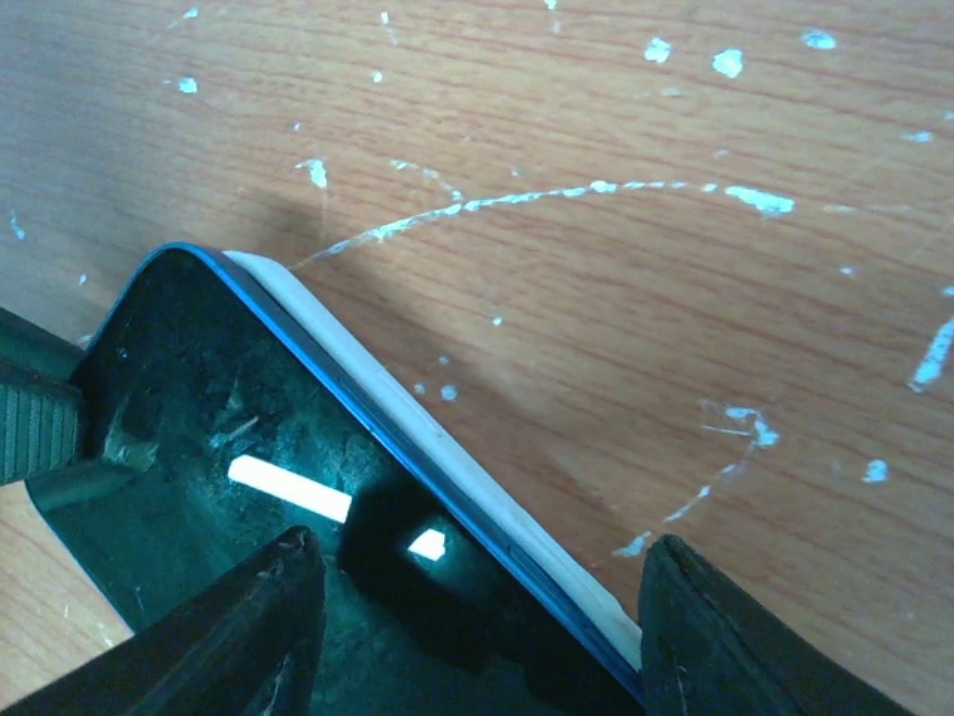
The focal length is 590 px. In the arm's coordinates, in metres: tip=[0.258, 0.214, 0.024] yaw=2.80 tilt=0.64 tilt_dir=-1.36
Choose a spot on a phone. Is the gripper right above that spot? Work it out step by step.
Phone: pixel (249, 421)
Where the gripper would land: (485, 553)
Error right in the picture ≈ -0.042 m
Error up in the picture ≈ 0.021 m
Picture right, in the arm's axes = (cos(yaw), sin(yaw)) = (cos(2.80), sin(2.80)) = (-0.942, 0.335)
Picture up, in the arm's axes = (-sin(yaw), cos(yaw)) = (-0.335, -0.942)
Move = error right * picture right + error up * picture up = -0.042 * (-0.942, 0.335) + 0.021 * (-0.335, -0.942) = (0.033, -0.034) m
Goal = tip + move = (0.258, 0.214) + (0.033, -0.034) = (0.291, 0.180) m
Distance to move = sqrt(0.033^2 + (-0.034)^2) = 0.047 m
Lined up (within 0.02 m)? 0.047 >= 0.02, so no
